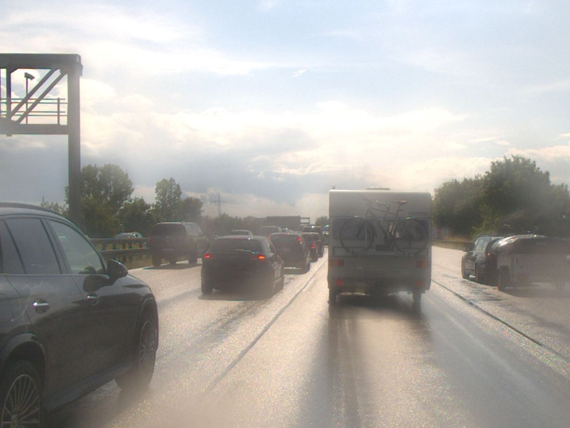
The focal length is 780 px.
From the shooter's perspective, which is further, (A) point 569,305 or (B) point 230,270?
(B) point 230,270

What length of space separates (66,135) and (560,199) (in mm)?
57938

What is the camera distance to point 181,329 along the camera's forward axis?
12340mm

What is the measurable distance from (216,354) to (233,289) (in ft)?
28.0

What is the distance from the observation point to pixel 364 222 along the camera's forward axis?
15.5m

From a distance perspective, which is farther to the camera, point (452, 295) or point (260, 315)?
point (452, 295)

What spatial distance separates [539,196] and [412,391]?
7196cm

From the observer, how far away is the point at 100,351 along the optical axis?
6.09 meters

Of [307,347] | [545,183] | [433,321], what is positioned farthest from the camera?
[545,183]

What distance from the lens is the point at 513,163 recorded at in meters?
78.6

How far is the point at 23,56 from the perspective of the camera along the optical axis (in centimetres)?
3084

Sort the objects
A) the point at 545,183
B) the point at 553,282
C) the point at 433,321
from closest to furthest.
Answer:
the point at 433,321 < the point at 553,282 < the point at 545,183

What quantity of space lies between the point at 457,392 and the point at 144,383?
9.90 ft

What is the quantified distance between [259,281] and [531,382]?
1068 centimetres

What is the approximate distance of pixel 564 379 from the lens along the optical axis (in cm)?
826

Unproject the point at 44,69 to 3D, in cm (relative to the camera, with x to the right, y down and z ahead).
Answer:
(-949, -546, 3140)

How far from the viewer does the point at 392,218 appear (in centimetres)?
1581

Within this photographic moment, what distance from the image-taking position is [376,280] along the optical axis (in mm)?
15749

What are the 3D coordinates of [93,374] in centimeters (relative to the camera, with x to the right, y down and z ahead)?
(-148, 118, 606)

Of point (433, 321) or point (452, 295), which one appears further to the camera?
point (452, 295)

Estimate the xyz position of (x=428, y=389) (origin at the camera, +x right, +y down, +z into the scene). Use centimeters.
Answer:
(142, 165, 760)

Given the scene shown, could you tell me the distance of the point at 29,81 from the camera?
31.5 meters

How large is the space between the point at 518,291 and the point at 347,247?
6.83 meters
